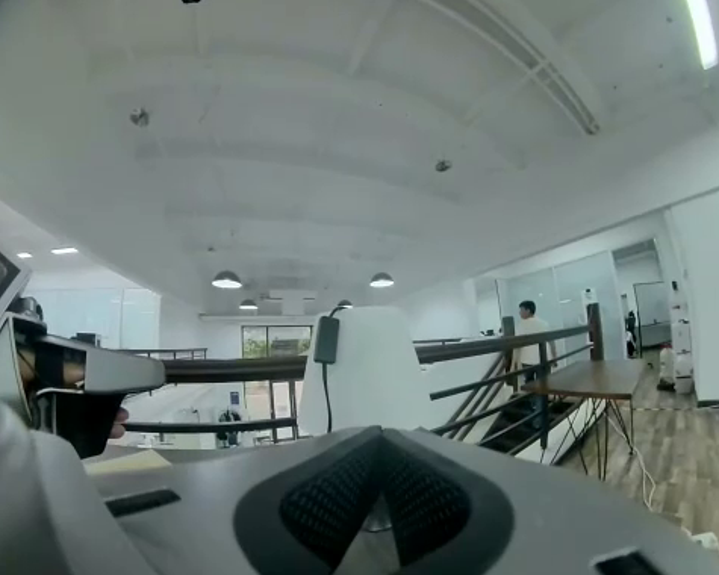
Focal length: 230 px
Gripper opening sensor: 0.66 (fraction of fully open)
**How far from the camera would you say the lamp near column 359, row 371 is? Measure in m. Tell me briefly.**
Roughly 0.28 m from the viewpoint.

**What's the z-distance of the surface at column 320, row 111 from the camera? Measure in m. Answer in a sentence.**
That's 2.31 m.

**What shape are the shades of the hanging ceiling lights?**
Domed and round

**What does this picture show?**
A wide-angle view from a gripper of a bright white indoor space with dark railings, a person near a staircase, a table on a wood-look floor, and lights on the ceiling.

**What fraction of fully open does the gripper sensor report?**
0.66

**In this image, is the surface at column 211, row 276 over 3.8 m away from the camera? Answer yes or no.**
yes

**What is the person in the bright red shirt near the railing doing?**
The shirt is whitish, not red; they're by the stairs.

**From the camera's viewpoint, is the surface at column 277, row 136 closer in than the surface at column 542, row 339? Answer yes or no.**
no

